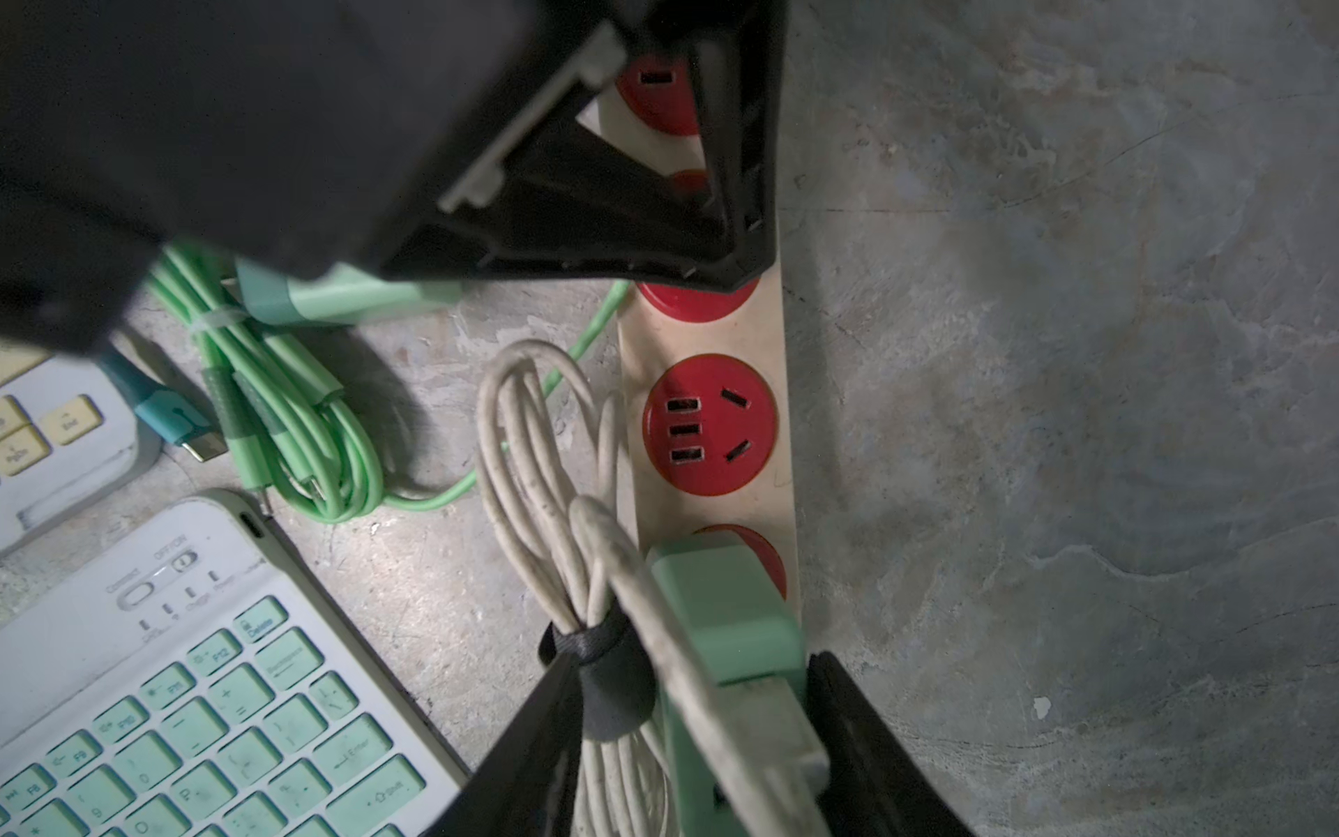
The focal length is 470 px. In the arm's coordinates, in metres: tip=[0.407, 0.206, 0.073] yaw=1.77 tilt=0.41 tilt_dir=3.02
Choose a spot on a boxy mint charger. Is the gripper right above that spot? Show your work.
Boxy mint charger: at (724, 616)
Spot straight below the gripper: (657, 555)
Gap right in the image ~ 0.006 m
Gap up in the image ~ 0.017 m (measured parallel to the ground, though from here the point appears below the landing spot)
Image right, in the arm's axes = (cos(yaw), sin(yaw)) = (cos(1.77), sin(1.77)) = (-0.198, 0.980)
Image up, in the arm's axes = (-sin(yaw), cos(yaw)) = (-0.980, -0.198)
Move = gap right * image right + gap up * image up = 0.006 * (-0.198, 0.980) + 0.017 * (-0.980, -0.198) = (-0.018, 0.003) m
New position = tip + move = (0.407, 0.206) + (-0.018, 0.003) = (0.389, 0.209) m
Length of the move = sqrt((-0.018)**2 + 0.003**2) = 0.018 m
Lined up (within 0.02 m)? 0.018 < 0.02, so yes
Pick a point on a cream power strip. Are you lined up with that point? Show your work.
Cream power strip: at (706, 337)
Spot straight below the gripper: (657, 555)
Gap right in the image ~ 0.011 m
Gap up in the image ~ 0.067 m
Image right, in the arm's axes = (cos(yaw), sin(yaw)) = (cos(1.77), sin(1.77)) = (-0.198, 0.980)
Image up, in the arm's axes = (-sin(yaw), cos(yaw)) = (-0.980, -0.198)
Move = gap right * image right + gap up * image up = 0.011 * (-0.198, 0.980) + 0.067 * (-0.980, -0.198) = (-0.068, -0.002) m
New position = tip + move = (0.407, 0.206) + (-0.068, -0.002) = (0.339, 0.204) m
Length of the move = sqrt((-0.068)**2 + (-0.002)**2) = 0.068 m
Lined up (within 0.02 m)? 0.068 >= 0.02, so no
